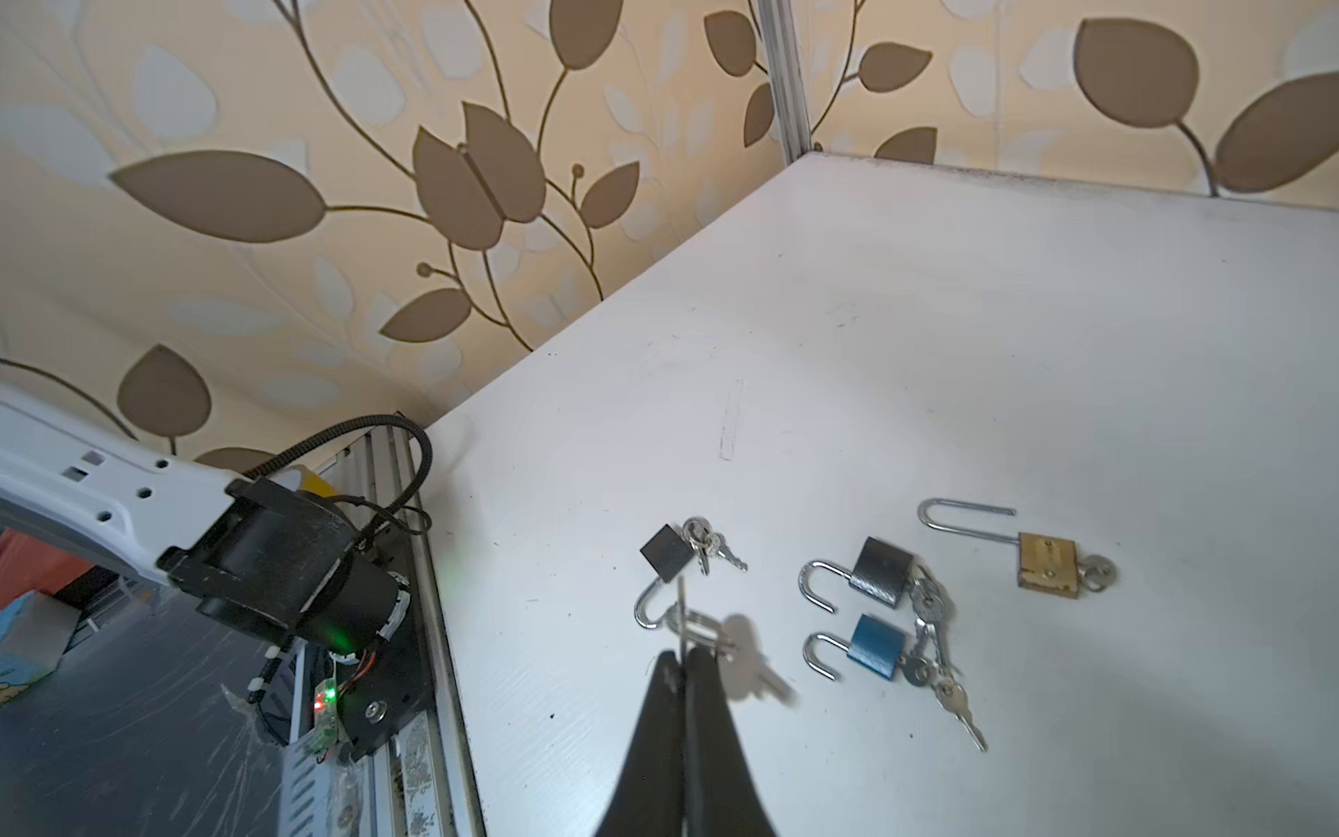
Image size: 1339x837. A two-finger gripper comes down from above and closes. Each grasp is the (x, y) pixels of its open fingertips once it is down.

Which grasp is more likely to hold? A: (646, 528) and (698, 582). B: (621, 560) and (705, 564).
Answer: A

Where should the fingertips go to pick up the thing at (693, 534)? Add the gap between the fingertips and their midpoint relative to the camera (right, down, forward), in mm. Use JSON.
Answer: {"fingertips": [[651, 521], [706, 582]], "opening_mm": 71, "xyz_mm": [-7, 100, 351]}

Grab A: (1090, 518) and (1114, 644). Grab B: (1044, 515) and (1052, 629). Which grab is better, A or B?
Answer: B

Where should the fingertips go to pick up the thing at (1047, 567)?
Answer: [[1060, 529], [1064, 618]]

